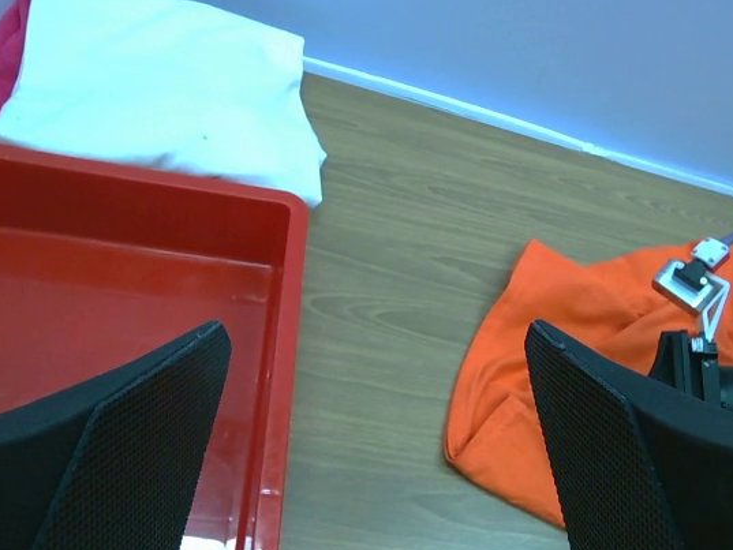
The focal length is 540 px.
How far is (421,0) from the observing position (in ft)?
1.904

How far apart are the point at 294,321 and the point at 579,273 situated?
0.986 ft

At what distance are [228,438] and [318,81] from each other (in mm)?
425

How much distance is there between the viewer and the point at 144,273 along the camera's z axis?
1.400ft

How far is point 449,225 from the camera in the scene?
0.539 metres

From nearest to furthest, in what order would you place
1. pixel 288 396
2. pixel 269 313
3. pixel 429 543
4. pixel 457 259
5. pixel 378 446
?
pixel 288 396
pixel 429 543
pixel 378 446
pixel 269 313
pixel 457 259

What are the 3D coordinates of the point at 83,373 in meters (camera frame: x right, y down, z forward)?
(-0.193, 0.067, 0.374)

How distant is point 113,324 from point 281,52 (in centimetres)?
32.4

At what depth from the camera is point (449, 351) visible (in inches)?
17.88

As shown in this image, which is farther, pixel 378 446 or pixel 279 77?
pixel 279 77

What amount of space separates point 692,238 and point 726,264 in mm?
52

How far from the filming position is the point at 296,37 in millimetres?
575

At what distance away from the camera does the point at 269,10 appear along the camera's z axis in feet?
2.022

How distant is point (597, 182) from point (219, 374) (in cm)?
60.8

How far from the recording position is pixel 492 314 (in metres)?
0.479

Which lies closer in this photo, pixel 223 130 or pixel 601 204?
pixel 223 130

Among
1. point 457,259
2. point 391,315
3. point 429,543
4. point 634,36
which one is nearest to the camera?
point 429,543

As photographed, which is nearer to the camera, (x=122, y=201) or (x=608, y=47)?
(x=122, y=201)

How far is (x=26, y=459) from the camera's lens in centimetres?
7.3

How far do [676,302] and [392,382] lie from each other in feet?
0.745

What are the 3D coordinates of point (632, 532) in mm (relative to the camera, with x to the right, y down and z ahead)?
(42, 40, 81)

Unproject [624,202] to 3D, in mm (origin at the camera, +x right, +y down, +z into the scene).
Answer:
(313, -88, 629)

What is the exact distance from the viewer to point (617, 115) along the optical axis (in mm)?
656
